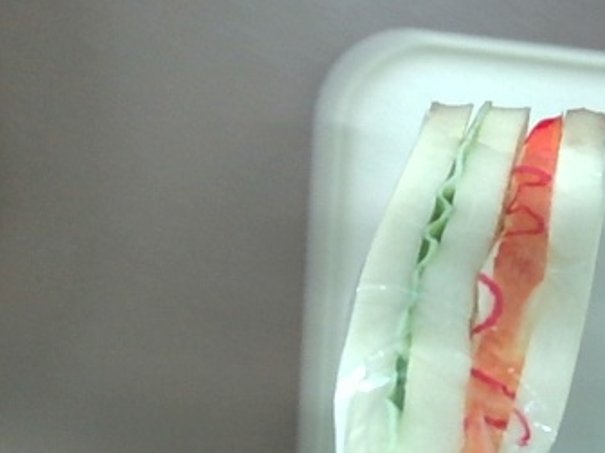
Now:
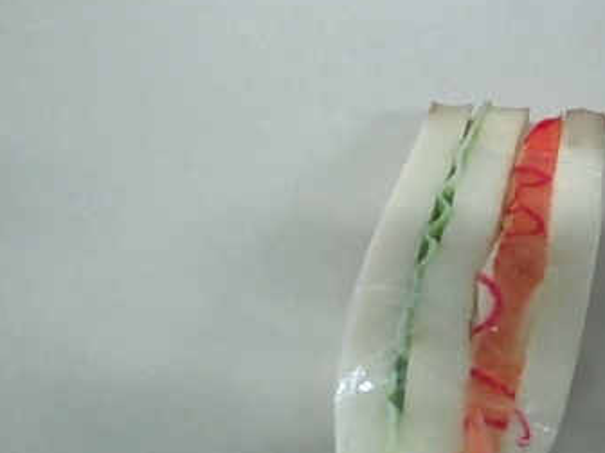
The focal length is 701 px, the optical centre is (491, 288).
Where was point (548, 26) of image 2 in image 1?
out of view
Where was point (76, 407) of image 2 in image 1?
out of view
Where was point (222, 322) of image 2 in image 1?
[589, 441]
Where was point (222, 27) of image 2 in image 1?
out of view
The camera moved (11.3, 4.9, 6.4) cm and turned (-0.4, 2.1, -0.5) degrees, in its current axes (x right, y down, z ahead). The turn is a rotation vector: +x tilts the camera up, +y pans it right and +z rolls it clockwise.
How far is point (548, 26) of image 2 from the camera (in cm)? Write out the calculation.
In image 1: out of view, so can't triangulate
Depth by eye: about 19.6 cm
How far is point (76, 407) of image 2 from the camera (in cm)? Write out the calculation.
In image 1: out of view, so can't triangulate
Depth by eye: about 22.8 cm
